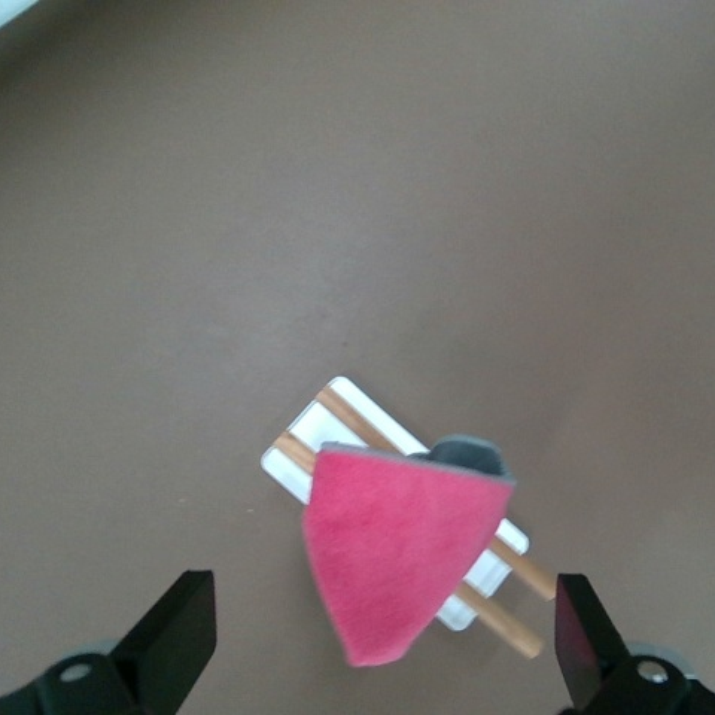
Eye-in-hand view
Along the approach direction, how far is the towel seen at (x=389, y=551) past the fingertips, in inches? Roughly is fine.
7 inches
